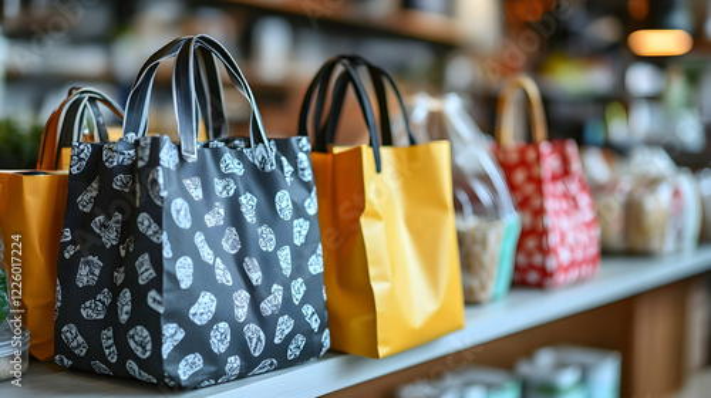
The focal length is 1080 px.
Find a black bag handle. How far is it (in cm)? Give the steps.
Position in the image: (145, 90)
Edges: (124, 131), (225, 50)
Size in the image = √((225 − 124)² + (131 − 50)²) = 129 px
Real size ≈ 15.9 cm
Distance = focal length × real size / size in the image = 1080 × 15.9 / 129 = 133.1 cm
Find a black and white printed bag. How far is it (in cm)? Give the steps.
Position in the image: (189, 246)
Edges: (184, 385), (198, 36)
Size in the image = √((198 − 184)² + (385 − 36)²) = 349 px
Real size ≈ 42.5 cm
Distance = focal length × real size / size in the image = 1080 × 42.5 / 349 = 131.5 cm
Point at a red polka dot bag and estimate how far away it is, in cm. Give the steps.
Position in the image: (546, 198)
Edges: (516, 77), (569, 283)
Size in the image = √((569 − 516)² + (283 − 77)²) = 213 px
Real size ≈ 37.9 cm
Distance = focal length × real size / size in the image = 1080 × 37.9 / 213 = 192.2 cm
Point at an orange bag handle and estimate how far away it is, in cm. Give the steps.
Position in the image: (76, 120)
Edges: (37, 168), (101, 93)
Size in the image = √((101 − 37)² + (168 − 93)²) = 99 px
Real size ≈ 13.4 cm
Distance = focal length × real size / size in the image = 1080 × 13.4 / 99 = 146.2 cm
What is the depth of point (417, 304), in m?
1.489
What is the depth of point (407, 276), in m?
1.479
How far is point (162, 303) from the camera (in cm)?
124.7
